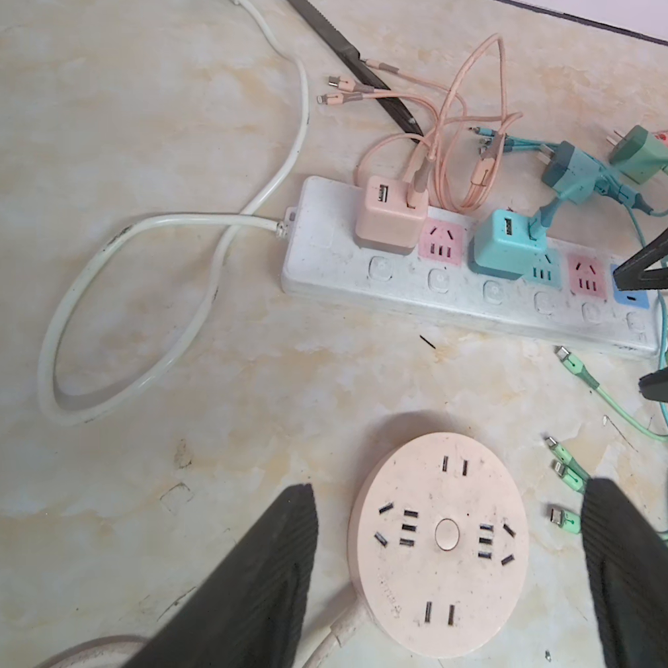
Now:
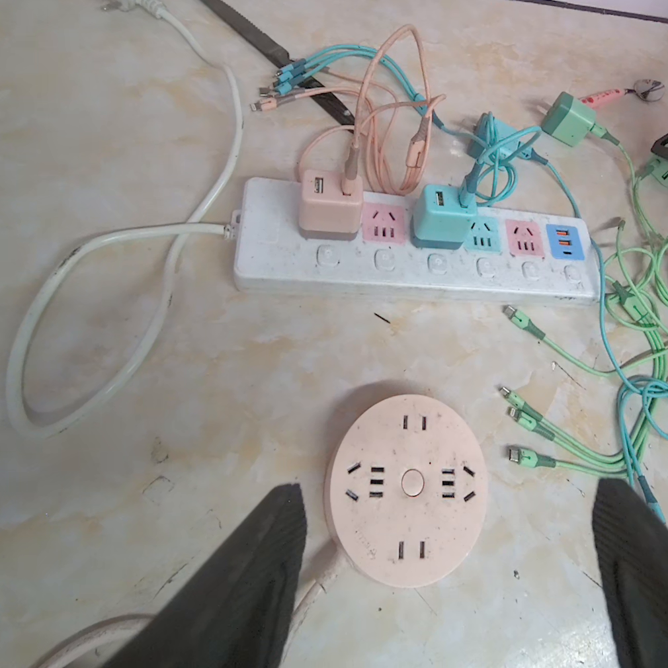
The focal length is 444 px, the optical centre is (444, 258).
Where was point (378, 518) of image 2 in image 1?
[407, 570]
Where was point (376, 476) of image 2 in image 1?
[409, 521]
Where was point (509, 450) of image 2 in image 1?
[551, 510]
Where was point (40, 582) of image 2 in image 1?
[42, 583]
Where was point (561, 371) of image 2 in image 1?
[613, 427]
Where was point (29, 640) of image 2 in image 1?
[22, 647]
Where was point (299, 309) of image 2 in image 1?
[343, 321]
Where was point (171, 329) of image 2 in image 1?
[211, 324]
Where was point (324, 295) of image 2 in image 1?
[371, 309]
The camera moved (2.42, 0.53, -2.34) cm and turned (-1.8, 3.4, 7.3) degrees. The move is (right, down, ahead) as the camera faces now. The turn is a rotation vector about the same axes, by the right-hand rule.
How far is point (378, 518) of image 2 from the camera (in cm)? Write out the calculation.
Same point in image 1: (407, 570)
Lens distortion: small, but non-square pixels can throw off triangulation
Estimated depth ≈ 25.9 cm
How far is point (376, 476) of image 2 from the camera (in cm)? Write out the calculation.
Same point in image 1: (409, 521)
Lens distortion: small, but non-square pixels can throw off triangulation
Estimated depth ≈ 26.9 cm
